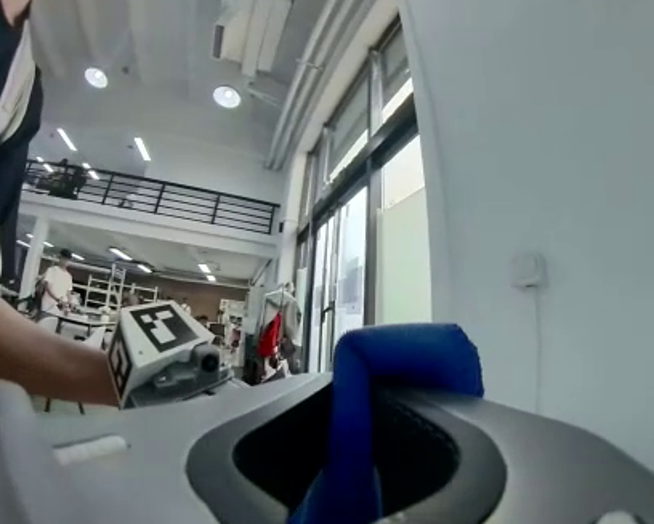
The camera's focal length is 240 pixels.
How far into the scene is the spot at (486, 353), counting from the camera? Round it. 0.6 m
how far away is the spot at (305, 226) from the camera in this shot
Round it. 3.9 m
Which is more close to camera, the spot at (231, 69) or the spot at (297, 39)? the spot at (297, 39)
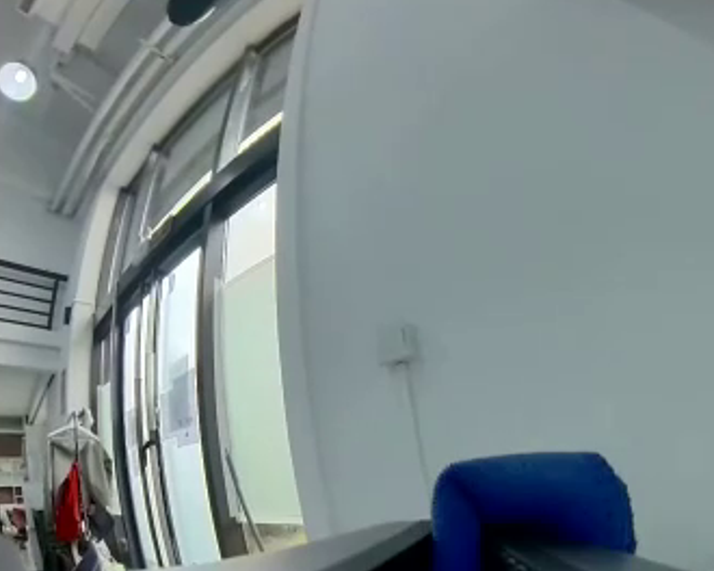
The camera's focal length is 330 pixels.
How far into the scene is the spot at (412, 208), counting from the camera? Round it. 0.8 m
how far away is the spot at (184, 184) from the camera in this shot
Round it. 3.1 m
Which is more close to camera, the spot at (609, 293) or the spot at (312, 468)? the spot at (609, 293)
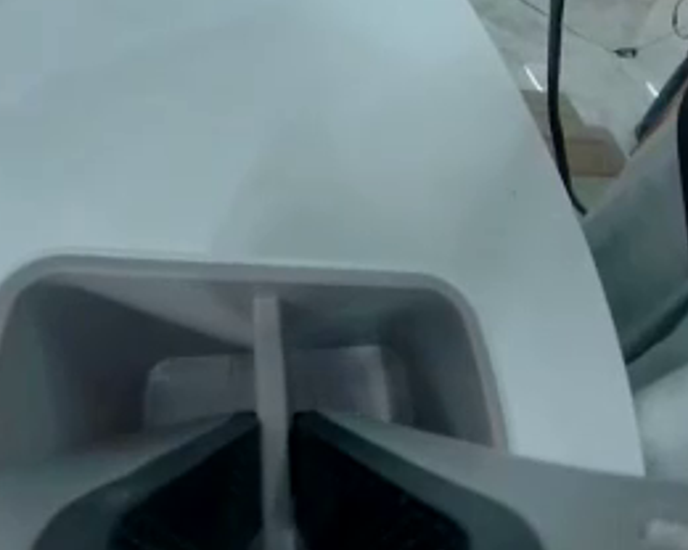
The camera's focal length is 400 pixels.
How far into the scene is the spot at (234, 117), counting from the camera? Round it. 0.2 m
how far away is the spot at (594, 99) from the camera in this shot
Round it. 1.7 m
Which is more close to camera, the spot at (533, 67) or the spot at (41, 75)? the spot at (41, 75)
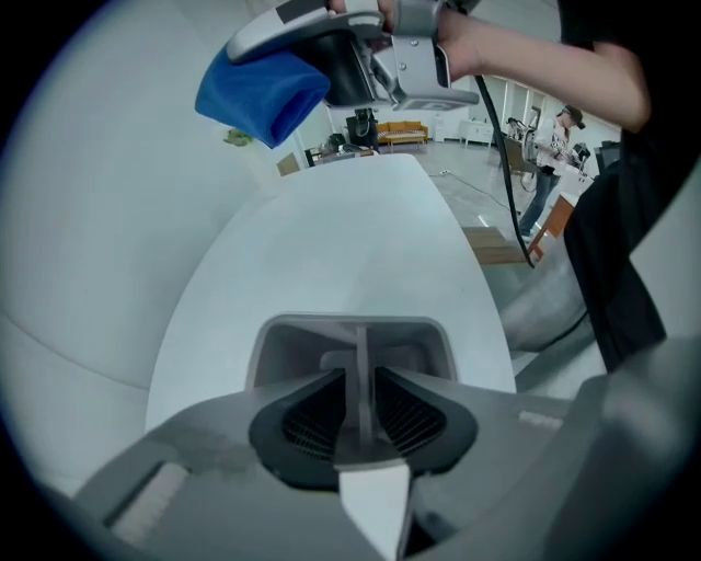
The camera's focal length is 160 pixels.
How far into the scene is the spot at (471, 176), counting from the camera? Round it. 2.1 m
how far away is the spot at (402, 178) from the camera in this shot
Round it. 0.4 m
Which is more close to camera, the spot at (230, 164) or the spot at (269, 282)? the spot at (269, 282)
